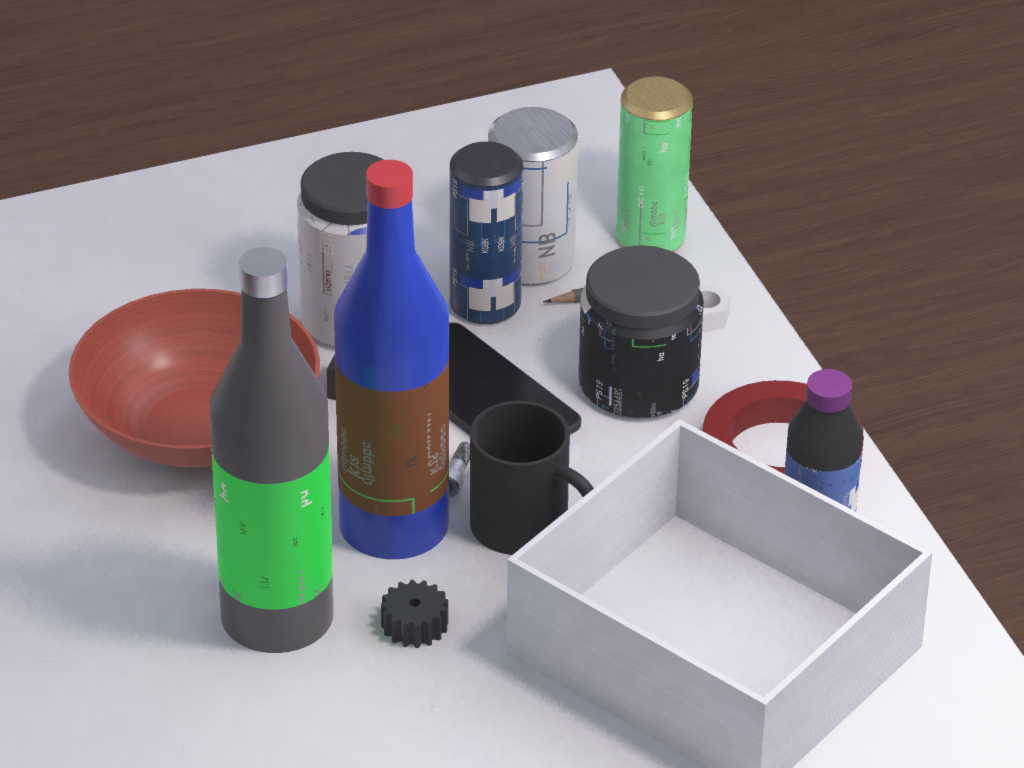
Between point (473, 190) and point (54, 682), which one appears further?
point (473, 190)

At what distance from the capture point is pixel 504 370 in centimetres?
273.3

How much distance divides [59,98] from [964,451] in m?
1.19

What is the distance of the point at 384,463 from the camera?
253.3 cm

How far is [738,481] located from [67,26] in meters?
2.19

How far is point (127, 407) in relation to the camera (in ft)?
8.85

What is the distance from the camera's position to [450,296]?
9.156 feet

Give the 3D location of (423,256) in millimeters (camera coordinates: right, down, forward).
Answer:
(-67, -96, 2849)

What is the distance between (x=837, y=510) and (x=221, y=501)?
16.07 inches

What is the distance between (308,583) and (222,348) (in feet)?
0.98

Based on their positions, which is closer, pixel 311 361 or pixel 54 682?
pixel 54 682

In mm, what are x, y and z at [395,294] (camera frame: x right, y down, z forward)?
(-76, -58, 2459)

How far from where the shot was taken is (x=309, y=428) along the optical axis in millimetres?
2407

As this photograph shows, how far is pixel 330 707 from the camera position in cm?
247.8

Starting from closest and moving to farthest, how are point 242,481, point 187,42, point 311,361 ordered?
point 242,481
point 311,361
point 187,42

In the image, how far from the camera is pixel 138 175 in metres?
2.92

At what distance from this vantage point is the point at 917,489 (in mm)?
3938
